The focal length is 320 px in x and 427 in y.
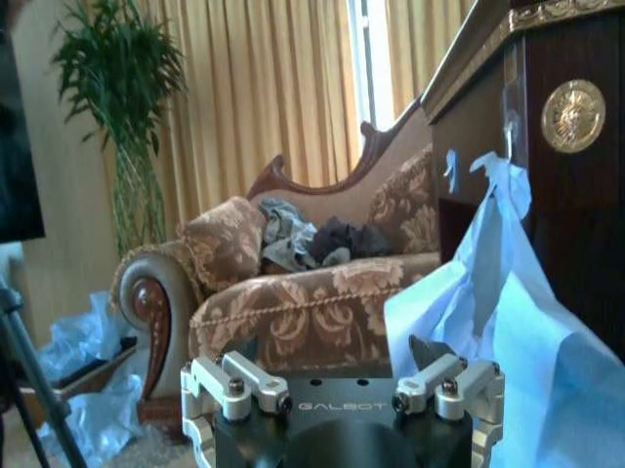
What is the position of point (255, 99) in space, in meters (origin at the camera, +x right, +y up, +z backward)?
(-0.508, 0.896, -2.686)

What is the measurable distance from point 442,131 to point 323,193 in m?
1.409

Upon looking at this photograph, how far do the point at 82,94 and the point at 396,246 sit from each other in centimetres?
206.5

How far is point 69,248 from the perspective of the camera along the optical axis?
8.097ft

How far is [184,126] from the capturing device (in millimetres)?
2813

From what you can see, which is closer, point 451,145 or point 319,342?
point 451,145

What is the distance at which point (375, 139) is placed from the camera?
199.7 centimetres

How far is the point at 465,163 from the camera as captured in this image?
0.473 metres

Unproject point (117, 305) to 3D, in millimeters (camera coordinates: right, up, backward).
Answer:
(-766, -187, -1226)

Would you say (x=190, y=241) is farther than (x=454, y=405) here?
Yes

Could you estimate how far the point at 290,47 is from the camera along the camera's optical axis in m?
2.559

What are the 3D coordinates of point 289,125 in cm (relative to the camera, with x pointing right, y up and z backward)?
(-21.7, 72.6, -265.7)

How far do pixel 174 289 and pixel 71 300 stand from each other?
1881 mm

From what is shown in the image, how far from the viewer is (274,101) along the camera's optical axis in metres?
2.653

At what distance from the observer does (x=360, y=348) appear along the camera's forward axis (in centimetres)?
102.3

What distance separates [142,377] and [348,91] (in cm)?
200.5

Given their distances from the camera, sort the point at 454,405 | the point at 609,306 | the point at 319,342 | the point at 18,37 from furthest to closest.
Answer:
the point at 18,37
the point at 319,342
the point at 609,306
the point at 454,405

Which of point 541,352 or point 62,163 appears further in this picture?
point 62,163

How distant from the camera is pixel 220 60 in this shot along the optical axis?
106.26 inches

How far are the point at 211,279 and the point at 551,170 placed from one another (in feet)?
3.772

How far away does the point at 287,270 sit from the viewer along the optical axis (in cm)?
155.7

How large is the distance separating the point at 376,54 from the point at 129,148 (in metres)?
1.845

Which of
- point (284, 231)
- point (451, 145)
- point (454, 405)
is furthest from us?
point (284, 231)
